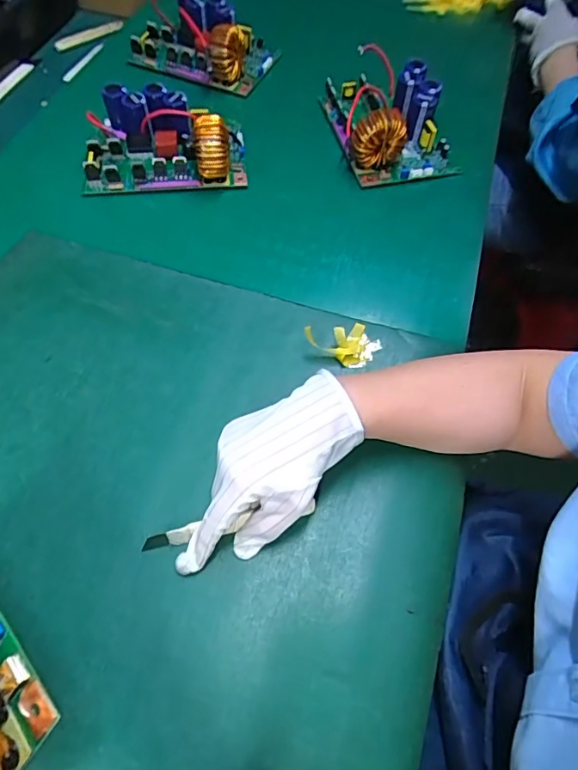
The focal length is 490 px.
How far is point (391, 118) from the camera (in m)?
0.608
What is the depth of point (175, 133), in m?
0.561
